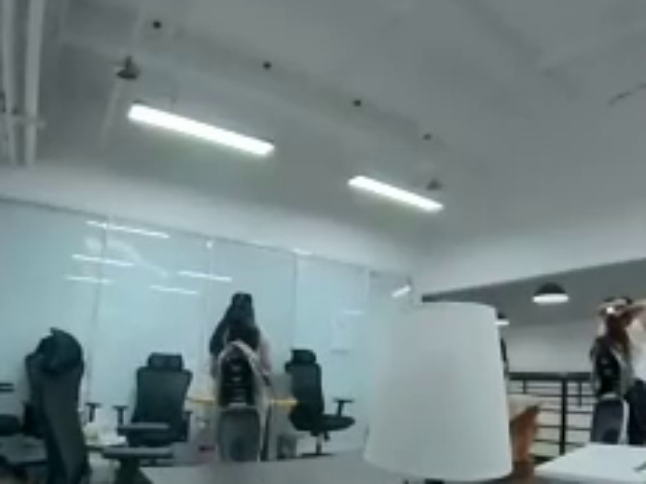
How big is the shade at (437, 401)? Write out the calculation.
Actual size ≈ 16.8 cm
Edges: (437, 306), (437, 479)
Size in the image = 479 - 306 = 173 px
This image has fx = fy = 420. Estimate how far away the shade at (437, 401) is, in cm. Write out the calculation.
Distance = focal length · actual size / size in the image = 420 · 16.8 / 173 = 40.8 cm
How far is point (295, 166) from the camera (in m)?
4.98
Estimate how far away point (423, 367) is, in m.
0.40
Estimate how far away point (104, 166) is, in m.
3.96
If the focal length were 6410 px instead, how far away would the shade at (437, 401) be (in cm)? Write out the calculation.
Distance = focal length · actual size / size in the image = 6410 · 16.8 / 173 = 622.5 cm
